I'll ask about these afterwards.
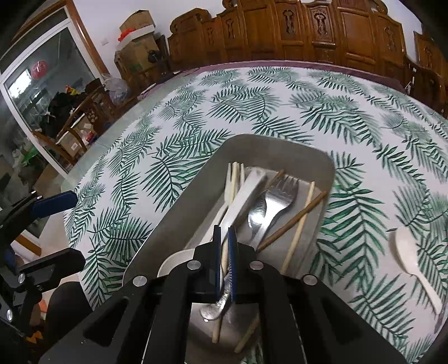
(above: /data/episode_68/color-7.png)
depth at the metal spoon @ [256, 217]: 165 millimeters
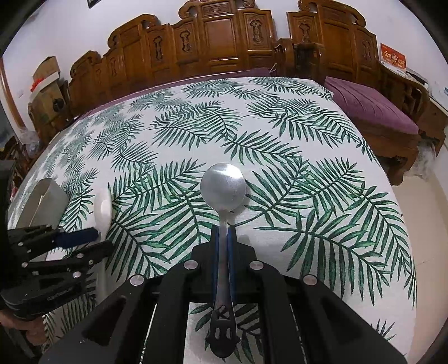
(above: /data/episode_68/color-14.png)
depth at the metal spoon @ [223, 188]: 166 millimeters
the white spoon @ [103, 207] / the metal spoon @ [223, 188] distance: 175 millimeters
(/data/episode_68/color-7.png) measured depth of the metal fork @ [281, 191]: 178 millimeters
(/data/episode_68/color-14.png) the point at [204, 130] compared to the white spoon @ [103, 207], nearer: The white spoon @ [103, 207]
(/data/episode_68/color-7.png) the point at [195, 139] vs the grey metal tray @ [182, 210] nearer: The grey metal tray @ [182, 210]
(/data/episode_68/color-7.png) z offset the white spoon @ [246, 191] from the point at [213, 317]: 50 millimeters
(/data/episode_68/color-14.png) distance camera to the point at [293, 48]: 413 millimeters
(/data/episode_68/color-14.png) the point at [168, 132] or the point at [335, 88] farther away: The point at [335, 88]
